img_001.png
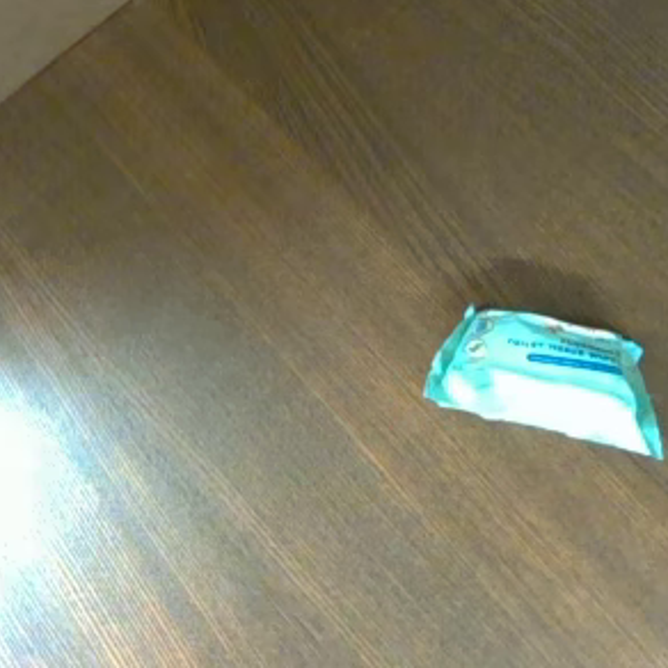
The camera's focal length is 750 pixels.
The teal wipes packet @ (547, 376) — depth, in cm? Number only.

38.8

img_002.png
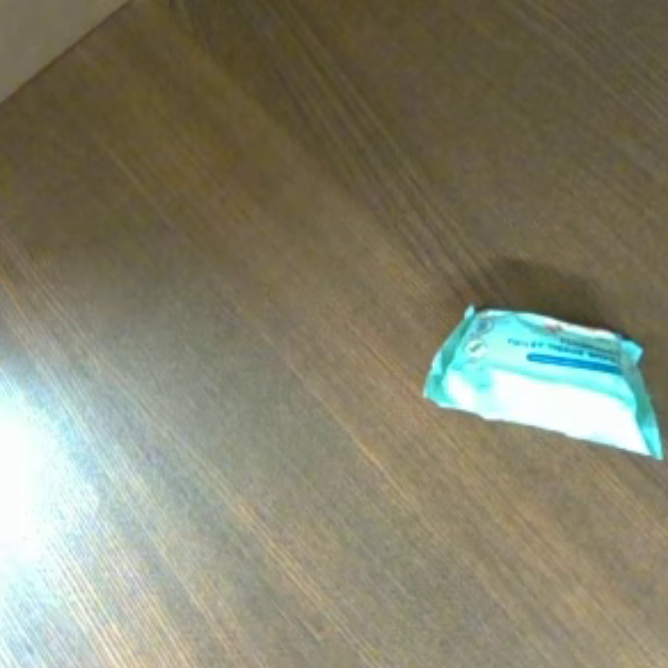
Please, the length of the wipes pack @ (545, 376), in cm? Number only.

11.5

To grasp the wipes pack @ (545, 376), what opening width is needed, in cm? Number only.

6.0

